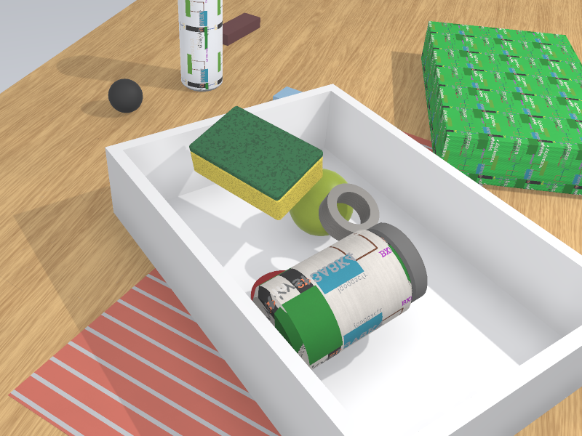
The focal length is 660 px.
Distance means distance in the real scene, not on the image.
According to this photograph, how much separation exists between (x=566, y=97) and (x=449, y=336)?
0.382m

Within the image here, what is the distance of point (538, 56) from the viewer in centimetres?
85.4

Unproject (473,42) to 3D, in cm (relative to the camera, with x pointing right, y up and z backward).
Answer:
(24.1, 23.3, -87.4)

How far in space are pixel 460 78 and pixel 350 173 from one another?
0.198m

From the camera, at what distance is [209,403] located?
0.479 meters

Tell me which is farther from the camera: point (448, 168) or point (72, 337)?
point (448, 168)

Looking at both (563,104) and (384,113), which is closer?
(563,104)

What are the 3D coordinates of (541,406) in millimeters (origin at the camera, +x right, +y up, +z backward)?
(180, -136, -475)

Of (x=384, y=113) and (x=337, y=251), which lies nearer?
(x=337, y=251)

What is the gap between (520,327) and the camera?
554 mm

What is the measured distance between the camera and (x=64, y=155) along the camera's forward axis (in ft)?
2.331

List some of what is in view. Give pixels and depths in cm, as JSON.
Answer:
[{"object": "jar", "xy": [343, 292], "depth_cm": 45.8}, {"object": "box", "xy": [505, 105], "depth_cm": 74.3}, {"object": "sponge", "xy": [257, 161], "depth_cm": 56.4}]

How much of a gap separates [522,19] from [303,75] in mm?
447

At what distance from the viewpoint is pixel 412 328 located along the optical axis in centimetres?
54.5

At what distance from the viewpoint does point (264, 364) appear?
44.6 cm

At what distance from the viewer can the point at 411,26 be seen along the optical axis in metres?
1.050

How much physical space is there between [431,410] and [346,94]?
351mm

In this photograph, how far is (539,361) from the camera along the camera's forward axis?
433 millimetres
